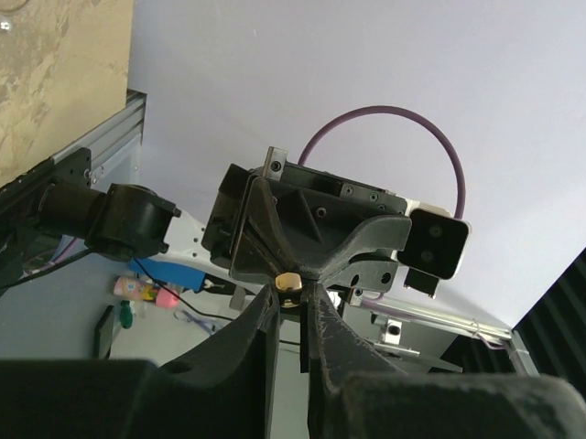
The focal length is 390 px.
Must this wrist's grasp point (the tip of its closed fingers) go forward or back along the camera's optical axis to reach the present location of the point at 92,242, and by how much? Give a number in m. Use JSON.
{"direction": "forward", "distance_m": 0.312}

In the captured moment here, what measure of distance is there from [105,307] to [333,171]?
549mm

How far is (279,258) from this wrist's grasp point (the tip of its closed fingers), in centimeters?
1.6

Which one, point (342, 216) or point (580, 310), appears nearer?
point (342, 216)

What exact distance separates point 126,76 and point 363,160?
0.42 meters

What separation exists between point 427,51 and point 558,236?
47.3 centimetres

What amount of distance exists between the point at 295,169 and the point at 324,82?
18.70 inches

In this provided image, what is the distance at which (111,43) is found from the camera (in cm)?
55.5

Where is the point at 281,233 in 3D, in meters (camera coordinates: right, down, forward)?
(-0.004, 0.006, 0.167)

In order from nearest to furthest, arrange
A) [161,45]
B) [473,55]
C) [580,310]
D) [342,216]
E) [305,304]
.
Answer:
[305,304], [342,216], [473,55], [161,45], [580,310]

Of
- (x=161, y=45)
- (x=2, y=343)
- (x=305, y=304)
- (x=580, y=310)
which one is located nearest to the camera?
(x=305, y=304)

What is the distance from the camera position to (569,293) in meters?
2.41

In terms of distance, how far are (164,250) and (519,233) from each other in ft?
2.26

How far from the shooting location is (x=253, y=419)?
0.07m

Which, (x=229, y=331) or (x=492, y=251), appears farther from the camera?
(x=492, y=251)

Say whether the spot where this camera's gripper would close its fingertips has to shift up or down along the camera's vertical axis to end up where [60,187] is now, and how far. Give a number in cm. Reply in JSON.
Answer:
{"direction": "up", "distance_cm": 6.5}

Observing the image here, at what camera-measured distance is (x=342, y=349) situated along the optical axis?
82 mm

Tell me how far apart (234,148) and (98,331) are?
0.46 m

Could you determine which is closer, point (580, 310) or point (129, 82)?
point (129, 82)

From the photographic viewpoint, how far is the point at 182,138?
75.0 cm

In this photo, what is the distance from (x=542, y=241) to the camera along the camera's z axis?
782 mm

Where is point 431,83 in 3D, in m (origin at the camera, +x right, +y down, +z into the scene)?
(0.234, -0.229, 0.648)

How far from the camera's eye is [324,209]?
0.23m

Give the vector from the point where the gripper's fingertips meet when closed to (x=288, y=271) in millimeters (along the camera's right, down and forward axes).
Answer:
(-3, -7, 0)

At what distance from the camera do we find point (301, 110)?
2.283 ft

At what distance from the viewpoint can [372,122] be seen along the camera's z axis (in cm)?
69.3

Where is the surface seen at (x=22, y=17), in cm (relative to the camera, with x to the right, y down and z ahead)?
(-24.9, -18.6, 37.7)
